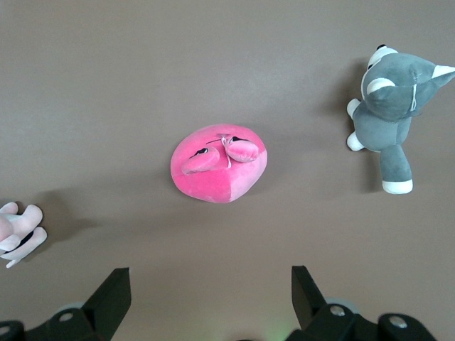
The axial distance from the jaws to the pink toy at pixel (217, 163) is 29 centimeters.
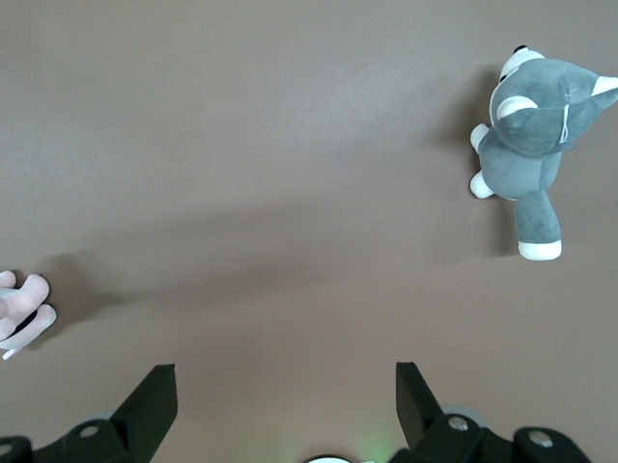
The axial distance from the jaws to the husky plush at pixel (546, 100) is 27 centimeters.
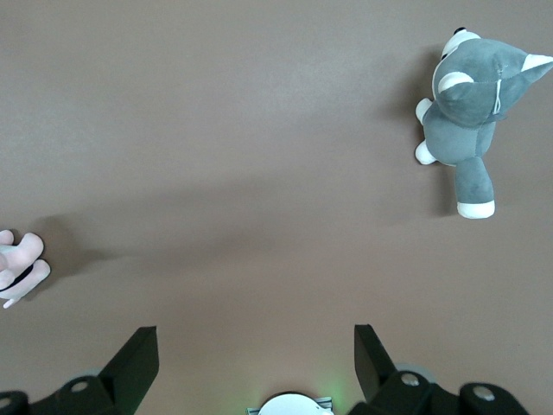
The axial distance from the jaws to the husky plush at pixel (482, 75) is 28 centimeters.
